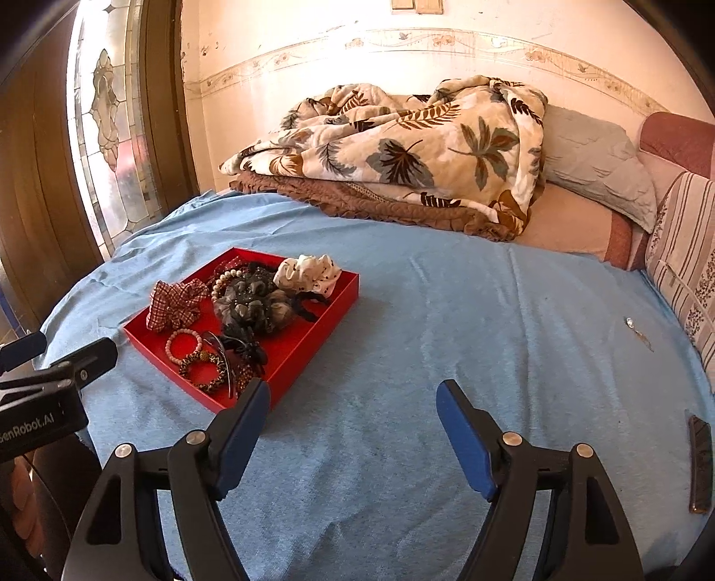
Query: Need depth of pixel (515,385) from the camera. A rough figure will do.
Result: Approximately 25 cm
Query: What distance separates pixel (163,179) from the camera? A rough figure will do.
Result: Approximately 92 cm
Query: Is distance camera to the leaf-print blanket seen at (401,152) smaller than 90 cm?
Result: Yep
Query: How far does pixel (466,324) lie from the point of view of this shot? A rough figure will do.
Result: Approximately 33 cm
